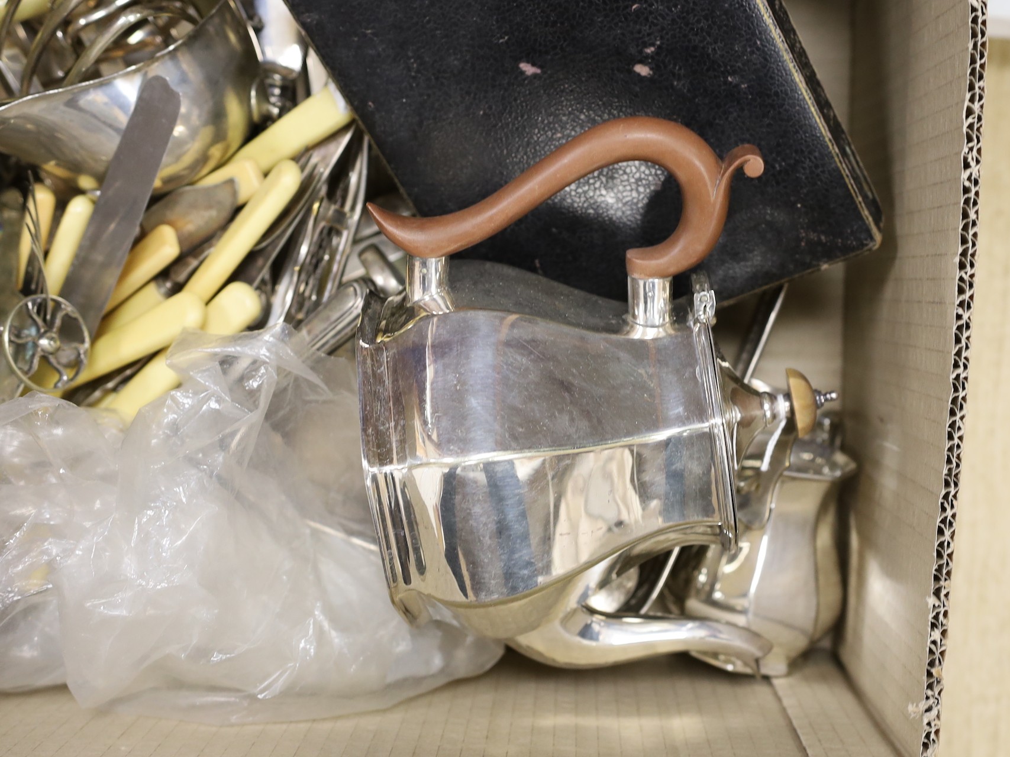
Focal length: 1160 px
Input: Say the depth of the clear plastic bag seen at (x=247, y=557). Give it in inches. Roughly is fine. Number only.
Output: 19
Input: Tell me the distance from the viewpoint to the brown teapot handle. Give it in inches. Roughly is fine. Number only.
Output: 16
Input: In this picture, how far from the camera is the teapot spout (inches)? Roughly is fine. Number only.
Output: 19
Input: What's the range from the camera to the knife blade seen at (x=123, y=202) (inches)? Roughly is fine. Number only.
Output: 19
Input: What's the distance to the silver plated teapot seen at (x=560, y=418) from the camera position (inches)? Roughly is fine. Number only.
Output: 16
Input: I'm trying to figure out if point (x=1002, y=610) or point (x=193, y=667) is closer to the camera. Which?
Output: point (x=193, y=667)
